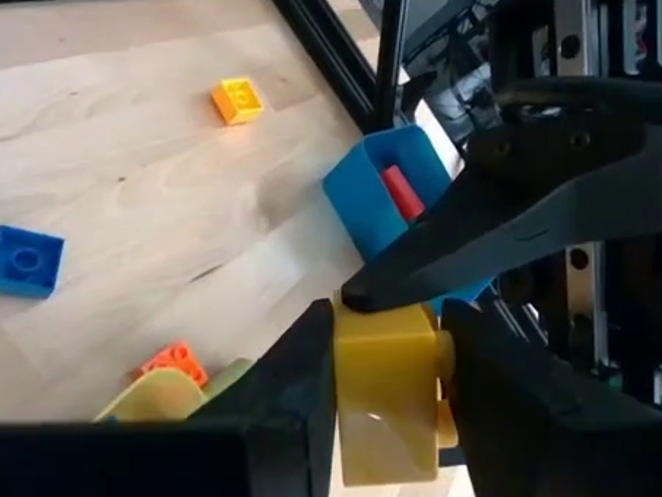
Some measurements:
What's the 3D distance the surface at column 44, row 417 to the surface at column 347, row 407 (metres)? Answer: My estimate is 0.231 metres.
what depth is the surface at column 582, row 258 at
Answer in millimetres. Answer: That's 142 millimetres.
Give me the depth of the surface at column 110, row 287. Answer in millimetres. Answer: 303 millimetres.
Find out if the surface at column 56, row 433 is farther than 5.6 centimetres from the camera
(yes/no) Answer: No
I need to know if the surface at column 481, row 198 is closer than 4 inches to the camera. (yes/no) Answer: No
